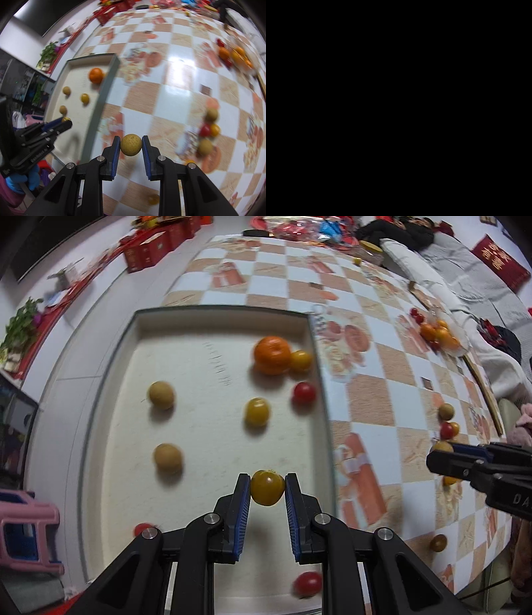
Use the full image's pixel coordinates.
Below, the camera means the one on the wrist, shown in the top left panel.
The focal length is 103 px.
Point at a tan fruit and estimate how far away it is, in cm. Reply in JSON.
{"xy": [131, 145], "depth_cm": 10.5}
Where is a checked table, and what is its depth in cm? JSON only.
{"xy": [174, 93], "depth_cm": 18.1}
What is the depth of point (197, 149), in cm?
14.3
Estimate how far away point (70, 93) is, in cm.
26.6
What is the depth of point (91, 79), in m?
0.217
